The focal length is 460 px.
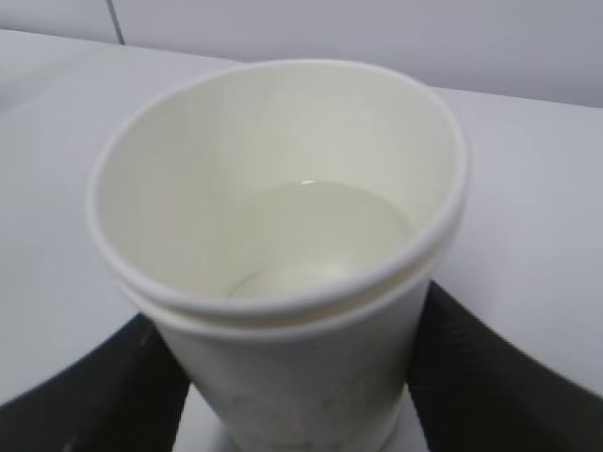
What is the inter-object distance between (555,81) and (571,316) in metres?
0.178

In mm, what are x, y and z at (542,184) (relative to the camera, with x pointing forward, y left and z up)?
(208, -107, 11)

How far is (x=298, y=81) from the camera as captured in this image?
0.363 feet

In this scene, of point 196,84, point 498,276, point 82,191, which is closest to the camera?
point 196,84

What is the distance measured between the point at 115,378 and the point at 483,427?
0.059 m

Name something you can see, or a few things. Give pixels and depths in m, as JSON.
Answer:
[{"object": "cup", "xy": [283, 235], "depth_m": 0.140}]

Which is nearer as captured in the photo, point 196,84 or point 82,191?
point 196,84

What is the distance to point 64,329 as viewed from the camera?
0.172 metres

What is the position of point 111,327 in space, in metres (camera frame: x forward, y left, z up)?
(0.170, 0.070, -0.043)

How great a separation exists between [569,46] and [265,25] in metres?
0.204

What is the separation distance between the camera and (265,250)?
0.467 feet

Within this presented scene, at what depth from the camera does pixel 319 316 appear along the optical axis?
0.069 m

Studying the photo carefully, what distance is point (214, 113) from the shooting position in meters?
0.113

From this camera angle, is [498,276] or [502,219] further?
[502,219]

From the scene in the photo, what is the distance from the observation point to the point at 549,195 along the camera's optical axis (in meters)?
0.202

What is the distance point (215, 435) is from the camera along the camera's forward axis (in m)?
0.134

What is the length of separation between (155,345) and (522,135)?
0.714 ft

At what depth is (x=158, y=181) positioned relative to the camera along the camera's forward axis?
4.26 inches
